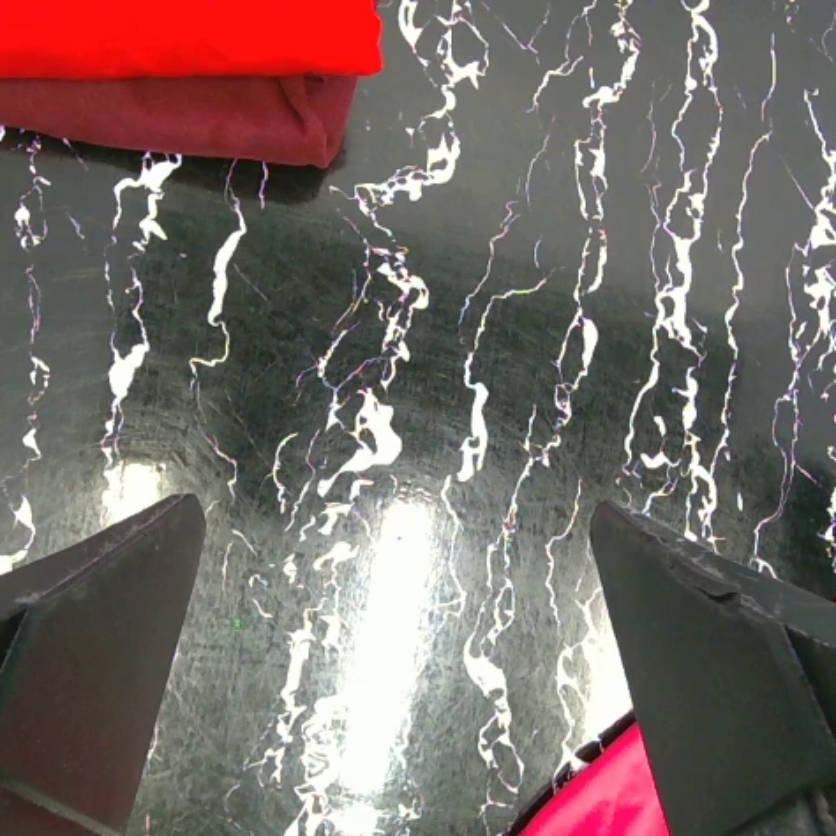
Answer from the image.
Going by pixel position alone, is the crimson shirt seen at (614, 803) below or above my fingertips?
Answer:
Below.
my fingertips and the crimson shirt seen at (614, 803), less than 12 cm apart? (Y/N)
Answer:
N.
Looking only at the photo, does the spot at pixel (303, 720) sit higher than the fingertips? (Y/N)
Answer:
N.
